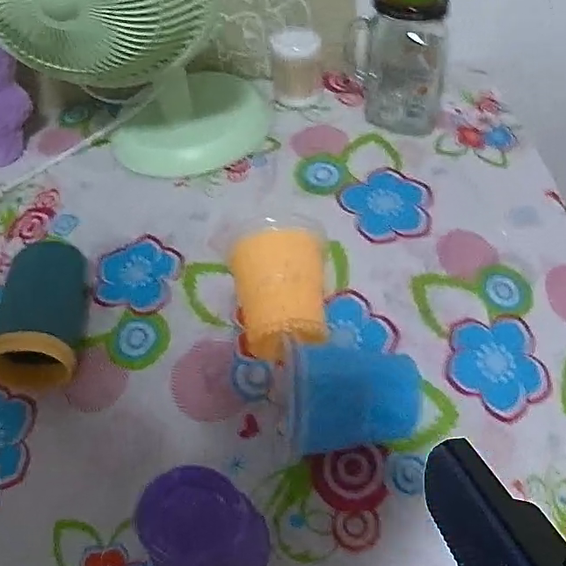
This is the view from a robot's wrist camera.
<question>After a horizontal mirror of the image, is the dark teal cup at pixel column 39, row 317 found to the left or right of the orange cup at pixel column 281, row 293?</question>
<answer>Right.</answer>
<question>If an object at the centre and the dark teal cup at pixel column 39, row 317 were listed from right to left, would the dark teal cup at pixel column 39, row 317 be listed after or before the centre object?</question>
<answer>After.</answer>
<question>If the image were displayed upside down on a monitor, which of the purple cup at pixel column 204, row 531 or the orange cup at pixel column 281, row 293 would a viewer see further up the screen?</question>
<answer>The purple cup.</answer>
<question>Cropping steadily from the right border, which object starts losing pixels first: the purple cup at pixel column 204, row 531 or the blue cup at pixel column 351, row 399?</question>
<answer>The blue cup.</answer>
<question>To crop this photo so the blue cup at pixel column 351, row 399 stays in but the purple cup at pixel column 204, row 531 is cut off, which side should I trim from, right or left?</question>
<answer>Left.</answer>
